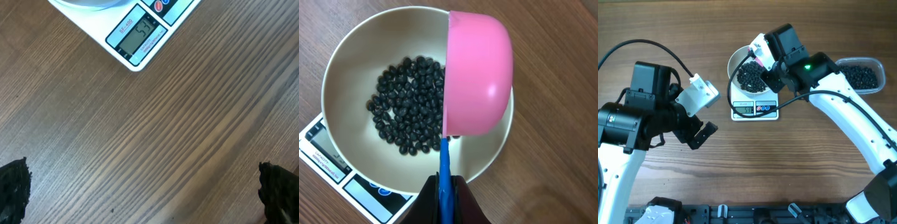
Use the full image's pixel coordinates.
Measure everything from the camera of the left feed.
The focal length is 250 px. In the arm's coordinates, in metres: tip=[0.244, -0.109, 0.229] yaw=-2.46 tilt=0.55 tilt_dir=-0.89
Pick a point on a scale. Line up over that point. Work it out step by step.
Scale: at (149, 26)
Where the gripper would land: (150, 129)
Offset right in the picture ~ -0.002 m
Offset up in the picture ~ 0.138 m
Picture right, in the arm's axes = (cos(yaw), sin(yaw)) = (cos(-2.46), sin(-2.46)) = (-0.777, -0.630)
Picture up, in the arm's axes = (-sin(yaw), cos(yaw)) = (0.630, -0.777)
Move = offset right * picture right + offset up * picture up = -0.002 * (-0.777, -0.630) + 0.138 * (0.630, -0.777) = (0.088, -0.106) m
Goal = tip + move = (0.244, -0.109) + (0.088, -0.106) = (0.332, -0.215) m
Distance to move = sqrt(0.088**2 + (-0.106)**2) = 0.138 m
Lined up before the move (within 0.02 m)? 0.138 >= 0.02, so no
